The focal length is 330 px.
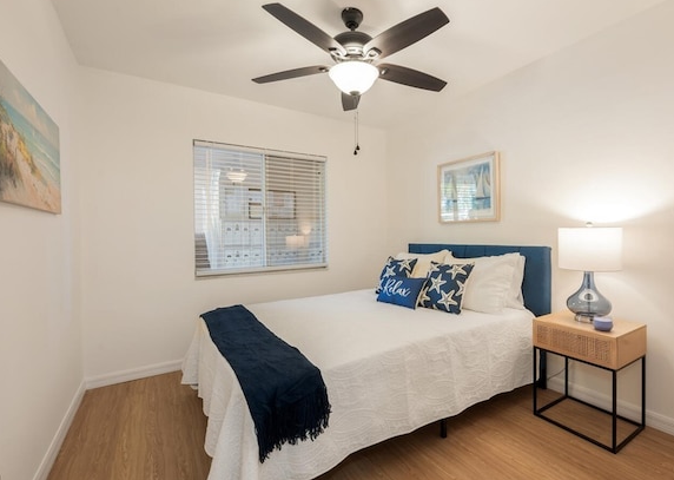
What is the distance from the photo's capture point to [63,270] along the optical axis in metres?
2.24

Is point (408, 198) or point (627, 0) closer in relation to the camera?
point (627, 0)

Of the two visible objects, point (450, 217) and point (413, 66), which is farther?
point (450, 217)

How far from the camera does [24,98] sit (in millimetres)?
1583

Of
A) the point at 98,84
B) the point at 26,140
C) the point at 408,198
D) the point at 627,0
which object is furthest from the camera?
the point at 408,198

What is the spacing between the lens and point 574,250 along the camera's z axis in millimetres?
1959

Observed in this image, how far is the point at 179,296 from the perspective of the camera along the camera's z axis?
3154 mm

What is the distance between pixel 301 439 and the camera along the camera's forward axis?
1.46 m

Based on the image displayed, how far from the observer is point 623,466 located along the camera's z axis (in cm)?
167

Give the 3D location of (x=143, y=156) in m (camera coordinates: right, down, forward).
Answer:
(-1.70, -0.74, 3.00)

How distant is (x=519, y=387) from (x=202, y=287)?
9.43ft

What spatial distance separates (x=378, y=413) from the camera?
169 centimetres

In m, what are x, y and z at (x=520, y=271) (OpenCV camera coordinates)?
(1.49, 0.26, 2.59)

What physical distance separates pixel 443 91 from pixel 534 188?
1.29 metres

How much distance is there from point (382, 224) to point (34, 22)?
11.3 ft

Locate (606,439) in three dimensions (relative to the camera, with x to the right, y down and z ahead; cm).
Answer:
(162, 119, 190)

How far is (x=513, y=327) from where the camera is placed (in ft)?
7.48

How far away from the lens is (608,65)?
7.08 feet

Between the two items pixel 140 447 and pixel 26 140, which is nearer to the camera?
pixel 26 140

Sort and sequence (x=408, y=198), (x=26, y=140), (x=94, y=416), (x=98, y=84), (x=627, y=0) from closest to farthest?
(x=26, y=140), (x=627, y=0), (x=94, y=416), (x=98, y=84), (x=408, y=198)

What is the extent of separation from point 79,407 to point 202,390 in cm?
108

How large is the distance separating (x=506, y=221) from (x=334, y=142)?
213 cm

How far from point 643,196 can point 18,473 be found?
3611mm
